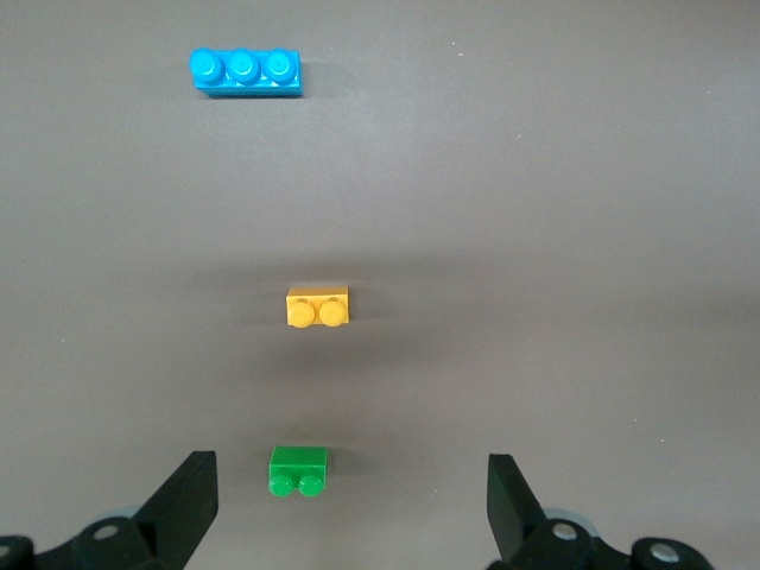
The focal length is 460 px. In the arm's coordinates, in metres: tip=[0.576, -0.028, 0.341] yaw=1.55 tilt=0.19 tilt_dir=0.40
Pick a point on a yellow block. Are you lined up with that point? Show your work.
Yellow block: at (317, 306)
Spot straight below the gripper: (348, 265)
Error right in the picture ~ -0.032 m
Error up in the picture ~ -0.033 m
Picture right, in the arm's axes = (cos(yaw), sin(yaw)) = (cos(1.55), sin(1.55)) = (0.021, 1.000)
Picture up, in the arm's axes = (-sin(yaw), cos(yaw)) = (-1.000, 0.021)
Move = error right * picture right + error up * picture up = -0.032 * (0.021, 1.000) + (-0.033) * (-1.000, 0.021) = (0.032, -0.033) m
New position = tip + move = (0.576, -0.028) + (0.032, -0.033) = (0.608, -0.061) m
Length of the move = sqrt(0.032**2 + (-0.033)**2) = 0.046 m
Lined up (within 0.02 m)? 0.046 >= 0.02, so no
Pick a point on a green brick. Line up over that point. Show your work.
Green brick: at (296, 470)
Spot straight below the gripper: (348, 265)
Error right in the picture ~ -0.067 m
Error up in the picture ~ -0.220 m
Picture right, in the arm's axes = (cos(yaw), sin(yaw)) = (cos(1.55), sin(1.55)) = (0.021, 1.000)
Picture up, in the arm's axes = (-sin(yaw), cos(yaw)) = (-1.000, 0.021)
Move = error right * picture right + error up * picture up = -0.067 * (0.021, 1.000) + (-0.220) * (-1.000, 0.021) = (0.219, -0.072) m
New position = tip + move = (0.576, -0.028) + (0.219, -0.072) = (0.795, -0.100) m
Length of the move = sqrt(0.219**2 + (-0.072)**2) = 0.231 m
Already lined up (within 0.02 m)? 0.231 >= 0.02, so no
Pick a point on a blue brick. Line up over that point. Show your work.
Blue brick: at (246, 73)
Spot straight below the gripper: (348, 265)
Error right in the picture ~ -0.083 m
Error up in the picture ~ 0.186 m
Picture right, in the arm's axes = (cos(yaw), sin(yaw)) = (cos(1.55), sin(1.55)) = (0.021, 1.000)
Picture up, in the arm's axes = (-sin(yaw), cos(yaw)) = (-1.000, 0.021)
Move = error right * picture right + error up * picture up = -0.083 * (0.021, 1.000) + 0.186 * (-1.000, 0.021) = (-0.188, -0.079) m
New position = tip + move = (0.576, -0.028) + (-0.188, -0.079) = (0.388, -0.107) m
Length of the move = sqrt((-0.188)**2 + (-0.079)**2) = 0.204 m
Already lined up (within 0.02 m)? 0.204 >= 0.02, so no
